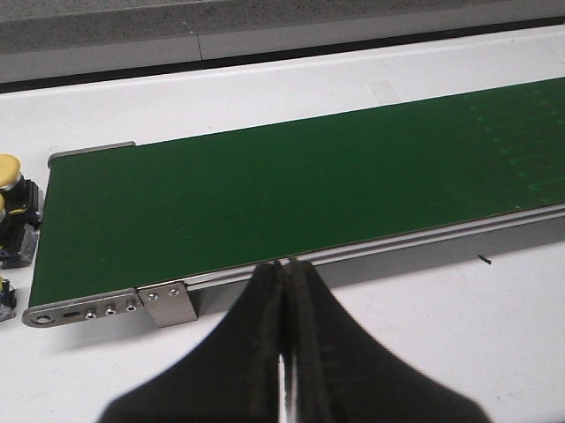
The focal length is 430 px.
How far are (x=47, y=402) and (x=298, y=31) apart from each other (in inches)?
19.28

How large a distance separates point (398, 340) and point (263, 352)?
0.316 m

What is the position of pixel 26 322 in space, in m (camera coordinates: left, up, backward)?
(0.182, -0.093, -0.309)

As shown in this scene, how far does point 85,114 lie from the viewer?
53.5cm

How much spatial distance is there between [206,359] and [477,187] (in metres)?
0.348

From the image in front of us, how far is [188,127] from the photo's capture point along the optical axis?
52.0 cm

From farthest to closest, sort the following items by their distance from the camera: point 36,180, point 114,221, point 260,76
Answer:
point 260,76
point 36,180
point 114,221

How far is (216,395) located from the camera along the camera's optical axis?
2.39 inches

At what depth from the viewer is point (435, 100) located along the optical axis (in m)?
0.441

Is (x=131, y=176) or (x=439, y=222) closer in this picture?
(x=439, y=222)

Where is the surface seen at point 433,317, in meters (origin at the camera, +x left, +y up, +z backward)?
(-0.128, -0.107, -0.371)

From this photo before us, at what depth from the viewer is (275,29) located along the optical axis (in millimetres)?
568

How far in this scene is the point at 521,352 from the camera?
351 millimetres

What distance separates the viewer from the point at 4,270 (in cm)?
40.4

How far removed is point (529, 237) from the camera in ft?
1.372

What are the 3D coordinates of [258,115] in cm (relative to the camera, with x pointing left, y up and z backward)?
(3.1, 9.5, -53.5)

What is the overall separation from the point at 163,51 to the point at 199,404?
0.568 meters

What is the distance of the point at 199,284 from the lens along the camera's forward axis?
329mm

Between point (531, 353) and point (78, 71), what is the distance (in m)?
0.589

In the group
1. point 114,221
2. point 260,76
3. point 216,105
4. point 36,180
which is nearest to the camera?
point 114,221

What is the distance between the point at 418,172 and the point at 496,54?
0.338 meters

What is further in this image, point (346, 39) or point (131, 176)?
point (346, 39)

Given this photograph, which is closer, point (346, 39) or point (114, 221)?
point (114, 221)
